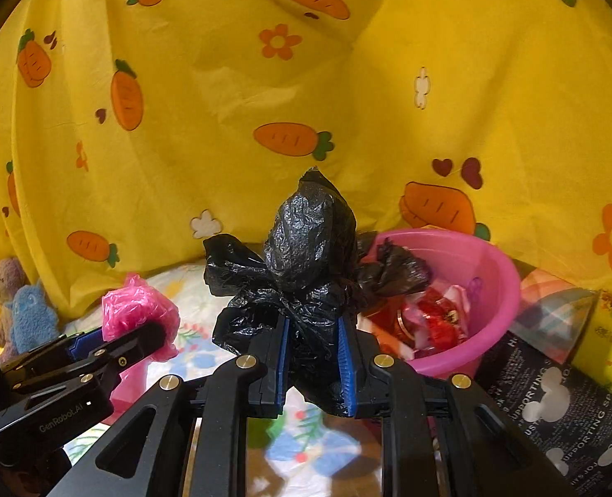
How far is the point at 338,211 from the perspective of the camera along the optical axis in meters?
0.112

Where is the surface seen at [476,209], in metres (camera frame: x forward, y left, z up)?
(0.340, -0.273, 0.064)

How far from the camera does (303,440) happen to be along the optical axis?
0.176 metres

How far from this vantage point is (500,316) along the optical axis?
0.460 ft

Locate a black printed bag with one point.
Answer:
[553, 402]

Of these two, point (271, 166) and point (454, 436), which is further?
point (271, 166)

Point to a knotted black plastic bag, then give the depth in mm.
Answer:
[306,262], 106 mm

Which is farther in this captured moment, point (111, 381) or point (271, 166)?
point (271, 166)

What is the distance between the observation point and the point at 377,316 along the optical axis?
27.1 cm

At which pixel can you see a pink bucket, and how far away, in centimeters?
[492, 279], 21.4 centimeters

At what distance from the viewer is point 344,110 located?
48.7cm

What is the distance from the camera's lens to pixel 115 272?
52.3cm

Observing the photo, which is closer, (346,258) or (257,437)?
(346,258)

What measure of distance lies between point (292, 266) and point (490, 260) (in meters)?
0.230

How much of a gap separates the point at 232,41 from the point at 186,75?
127 mm

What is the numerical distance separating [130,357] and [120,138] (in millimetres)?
428

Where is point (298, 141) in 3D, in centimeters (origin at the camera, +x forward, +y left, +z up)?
(51.8, 1.8, 23.0)

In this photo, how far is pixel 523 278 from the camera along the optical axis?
24.6 cm

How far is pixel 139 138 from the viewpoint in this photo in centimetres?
35.6

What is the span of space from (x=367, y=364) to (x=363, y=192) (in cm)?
52.8

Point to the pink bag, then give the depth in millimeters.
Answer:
(138, 307), 129 millimeters
